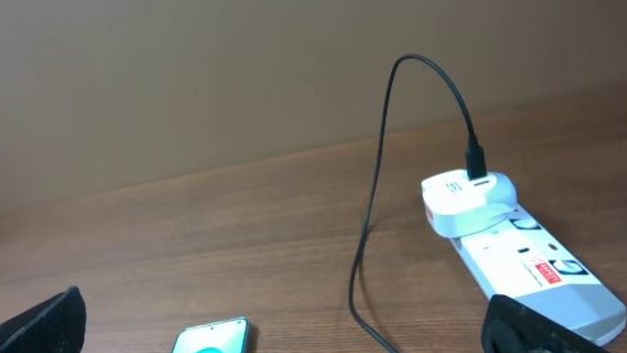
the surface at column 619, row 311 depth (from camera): 26 cm
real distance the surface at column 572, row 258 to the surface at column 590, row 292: 3 cm
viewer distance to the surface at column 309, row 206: 50 cm
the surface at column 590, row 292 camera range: 27 cm
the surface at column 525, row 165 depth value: 44 cm
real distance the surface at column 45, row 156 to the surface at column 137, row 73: 28 cm
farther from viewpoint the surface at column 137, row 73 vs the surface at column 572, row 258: the surface at column 137, row 73
